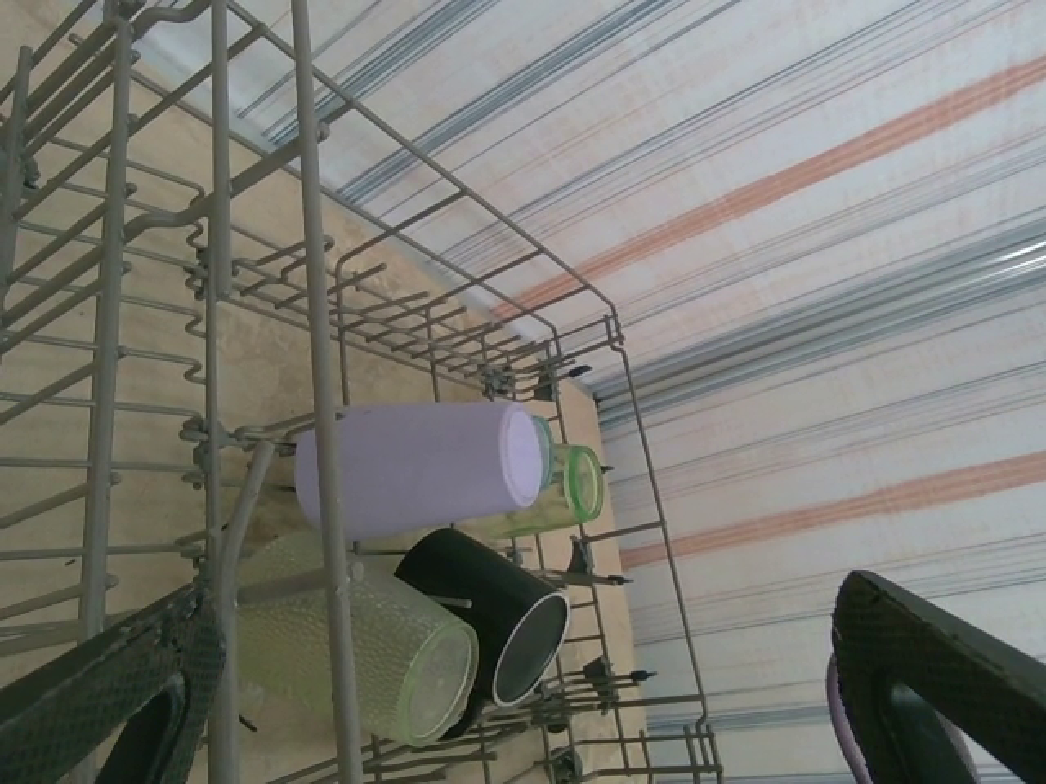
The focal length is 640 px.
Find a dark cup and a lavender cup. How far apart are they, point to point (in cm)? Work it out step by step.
Dark cup: pixel (492, 613), depth: about 38.1 cm
Lavender cup: pixel (417, 466), depth: about 35.3 cm
Offset in the image plane: about 10.0 cm
Depth offset = 38.1 - 35.3 = 2.8 cm
Straight-line distance = sqrt(offset in the image plane^2 + depth offset^2) = sqrt(10.0^2 + 2.8^2) = 10.4 cm
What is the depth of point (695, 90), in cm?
56.7
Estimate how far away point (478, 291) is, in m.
0.77
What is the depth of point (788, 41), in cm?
53.1
